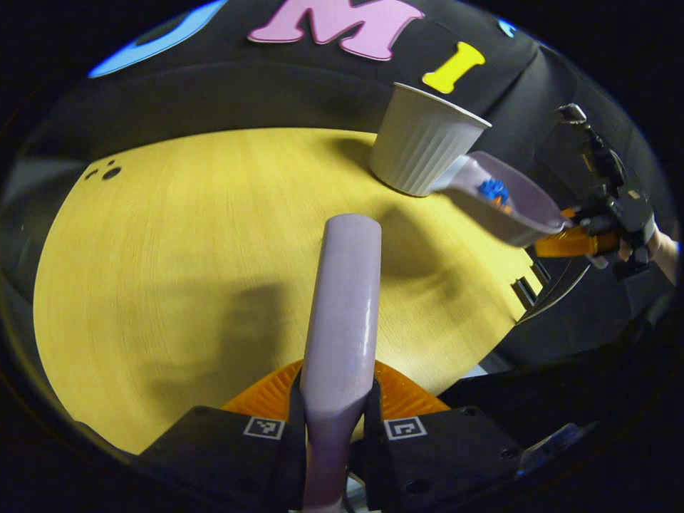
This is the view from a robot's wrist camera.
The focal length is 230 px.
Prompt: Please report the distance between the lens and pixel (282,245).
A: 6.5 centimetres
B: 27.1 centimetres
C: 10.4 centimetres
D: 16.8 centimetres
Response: B

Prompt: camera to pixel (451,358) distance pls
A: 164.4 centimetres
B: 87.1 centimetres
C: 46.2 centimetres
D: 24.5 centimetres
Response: D

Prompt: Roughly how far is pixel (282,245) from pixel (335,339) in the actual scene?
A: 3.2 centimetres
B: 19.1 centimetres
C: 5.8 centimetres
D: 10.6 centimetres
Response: B

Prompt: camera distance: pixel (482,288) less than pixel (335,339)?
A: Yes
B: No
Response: B

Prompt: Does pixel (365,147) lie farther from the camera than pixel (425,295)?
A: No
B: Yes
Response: B

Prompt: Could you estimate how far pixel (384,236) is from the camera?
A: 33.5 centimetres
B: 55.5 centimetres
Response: A

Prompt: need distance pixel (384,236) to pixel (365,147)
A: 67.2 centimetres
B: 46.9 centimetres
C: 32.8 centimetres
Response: C

